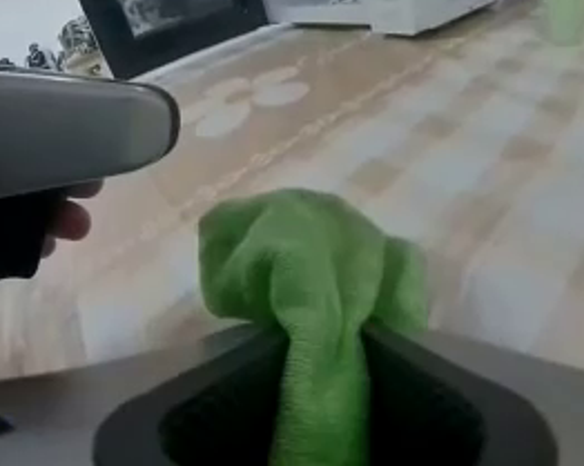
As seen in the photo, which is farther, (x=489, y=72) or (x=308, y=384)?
(x=489, y=72)

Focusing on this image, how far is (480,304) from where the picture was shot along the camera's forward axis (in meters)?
0.131

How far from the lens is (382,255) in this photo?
12.0cm

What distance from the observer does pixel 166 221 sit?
0.787 ft

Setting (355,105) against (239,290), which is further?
(355,105)

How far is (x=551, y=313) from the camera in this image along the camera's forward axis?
11.6cm

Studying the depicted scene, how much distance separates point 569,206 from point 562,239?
0.026 m

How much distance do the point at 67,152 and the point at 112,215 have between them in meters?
0.208

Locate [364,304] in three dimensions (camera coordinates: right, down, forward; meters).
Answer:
(0.023, 0.024, 0.109)

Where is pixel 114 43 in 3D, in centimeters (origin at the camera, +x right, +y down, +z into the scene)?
(-34.4, -33.7, 53.4)

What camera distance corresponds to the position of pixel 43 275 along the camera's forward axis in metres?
0.234

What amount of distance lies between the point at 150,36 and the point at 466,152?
0.617m

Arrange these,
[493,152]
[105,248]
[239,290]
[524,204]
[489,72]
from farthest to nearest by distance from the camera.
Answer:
[489,72], [105,248], [493,152], [524,204], [239,290]

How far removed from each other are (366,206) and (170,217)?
14.1cm

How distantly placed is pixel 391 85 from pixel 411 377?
291 millimetres

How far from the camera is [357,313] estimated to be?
0.353ft

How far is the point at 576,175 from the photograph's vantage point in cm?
15.6

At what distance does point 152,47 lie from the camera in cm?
56.6

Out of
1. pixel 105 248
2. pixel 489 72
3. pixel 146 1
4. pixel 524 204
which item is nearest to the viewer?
pixel 524 204

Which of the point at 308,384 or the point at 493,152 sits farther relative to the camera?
the point at 493,152

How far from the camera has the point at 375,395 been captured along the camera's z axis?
10.6 cm

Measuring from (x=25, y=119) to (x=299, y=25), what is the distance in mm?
670

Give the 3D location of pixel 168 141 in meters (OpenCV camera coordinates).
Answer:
(-0.040, -0.028, 0.101)
